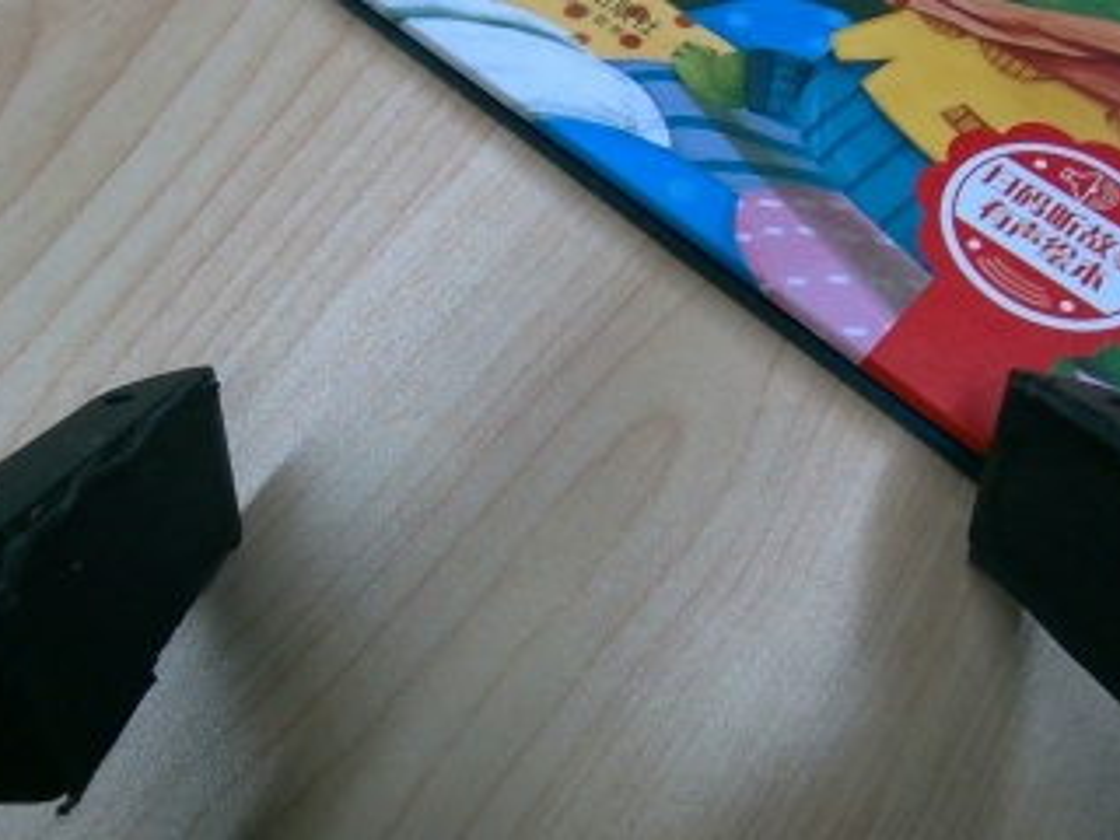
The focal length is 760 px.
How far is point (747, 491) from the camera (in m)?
0.099
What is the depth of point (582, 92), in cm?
12.0
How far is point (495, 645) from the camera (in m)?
0.091
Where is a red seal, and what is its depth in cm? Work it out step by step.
Location: (1051, 236)
Edges: (918, 196), (1102, 346)
Size in the image = √((1102 - 918)² + (346 - 196)²) = 237 px
Real size ≈ 3.3 cm
Depth = focal length · real size / size in the image = 760 · 3.3 / 237 = 10.6 cm
